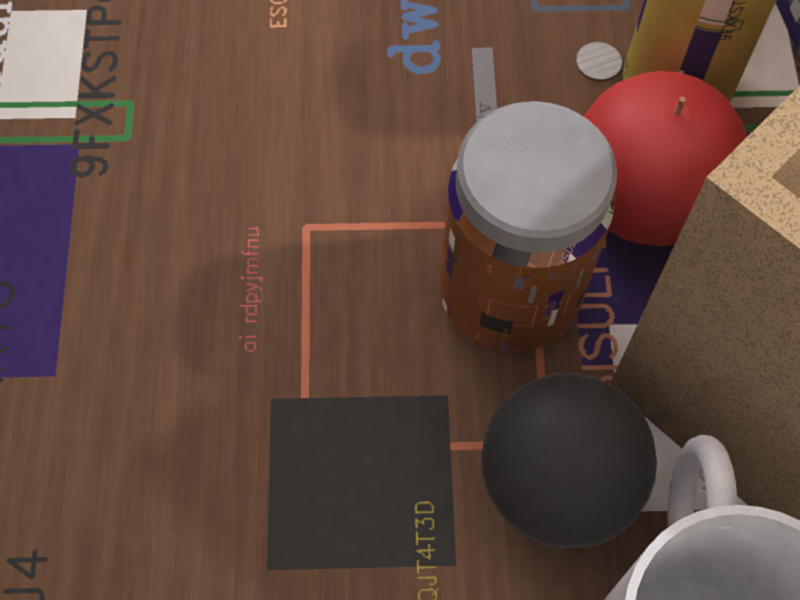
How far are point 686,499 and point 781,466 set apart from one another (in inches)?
1.45

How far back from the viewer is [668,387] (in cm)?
46.6

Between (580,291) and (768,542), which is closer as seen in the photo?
(768,542)

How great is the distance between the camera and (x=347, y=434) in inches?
19.55

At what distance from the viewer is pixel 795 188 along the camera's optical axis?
418mm

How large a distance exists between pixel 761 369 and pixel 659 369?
0.199ft

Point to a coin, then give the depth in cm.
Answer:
(599, 61), 57.7 cm

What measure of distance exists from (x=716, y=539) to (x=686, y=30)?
21.6cm

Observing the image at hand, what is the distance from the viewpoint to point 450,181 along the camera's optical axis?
0.450 m

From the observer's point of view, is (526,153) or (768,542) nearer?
(768,542)

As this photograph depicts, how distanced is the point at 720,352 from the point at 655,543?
3.07 inches

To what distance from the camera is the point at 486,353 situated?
0.513 m

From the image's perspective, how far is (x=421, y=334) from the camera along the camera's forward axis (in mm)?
516

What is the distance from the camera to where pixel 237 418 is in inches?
19.64

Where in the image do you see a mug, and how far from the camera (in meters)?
(715, 540), 0.412 meters

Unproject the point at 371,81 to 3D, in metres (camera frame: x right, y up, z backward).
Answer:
(-0.014, 0.105, -0.573)

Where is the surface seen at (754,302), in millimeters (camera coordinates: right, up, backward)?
(113, -1, -380)

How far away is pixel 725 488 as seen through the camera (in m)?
0.397

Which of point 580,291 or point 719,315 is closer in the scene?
point 719,315
